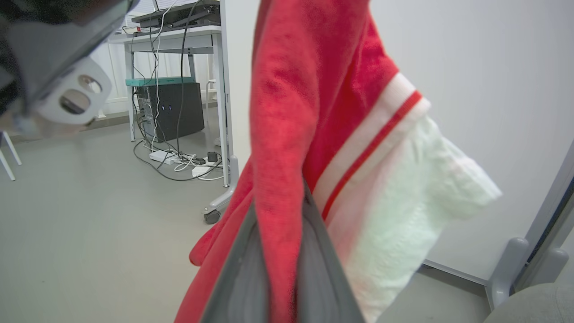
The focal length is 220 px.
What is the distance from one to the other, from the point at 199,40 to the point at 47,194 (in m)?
1.131

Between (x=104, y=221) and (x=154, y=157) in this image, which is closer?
(x=104, y=221)

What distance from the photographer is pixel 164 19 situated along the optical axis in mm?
1141

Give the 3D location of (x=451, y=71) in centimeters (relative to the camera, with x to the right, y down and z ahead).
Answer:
(38.4, -20.6, 48.7)

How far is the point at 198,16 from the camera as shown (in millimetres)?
990

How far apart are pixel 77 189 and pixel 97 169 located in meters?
0.257

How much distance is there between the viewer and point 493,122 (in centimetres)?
47.7

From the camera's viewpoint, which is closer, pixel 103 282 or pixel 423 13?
pixel 423 13

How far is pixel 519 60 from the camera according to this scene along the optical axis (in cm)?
41.9

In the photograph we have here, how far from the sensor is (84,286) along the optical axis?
0.636 m

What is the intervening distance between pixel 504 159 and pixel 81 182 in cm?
181.9

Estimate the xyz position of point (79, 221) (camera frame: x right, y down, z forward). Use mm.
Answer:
(-882, 261, 917)

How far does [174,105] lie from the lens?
1927mm

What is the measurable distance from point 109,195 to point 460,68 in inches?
58.64

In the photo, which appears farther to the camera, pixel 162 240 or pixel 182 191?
pixel 182 191

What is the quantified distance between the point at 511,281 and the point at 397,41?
70.6cm

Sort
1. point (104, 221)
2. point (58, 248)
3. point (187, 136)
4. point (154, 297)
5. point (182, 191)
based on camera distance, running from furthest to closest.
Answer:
point (187, 136), point (182, 191), point (104, 221), point (58, 248), point (154, 297)

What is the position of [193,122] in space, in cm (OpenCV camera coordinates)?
(-91.0, -38.6, 218.9)

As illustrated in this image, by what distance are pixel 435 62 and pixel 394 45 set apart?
0.102 m

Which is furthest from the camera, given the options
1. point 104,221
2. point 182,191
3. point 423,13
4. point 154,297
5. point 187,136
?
point 187,136

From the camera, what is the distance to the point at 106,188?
3.844 ft

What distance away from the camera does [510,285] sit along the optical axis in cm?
55.6

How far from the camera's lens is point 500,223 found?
530mm
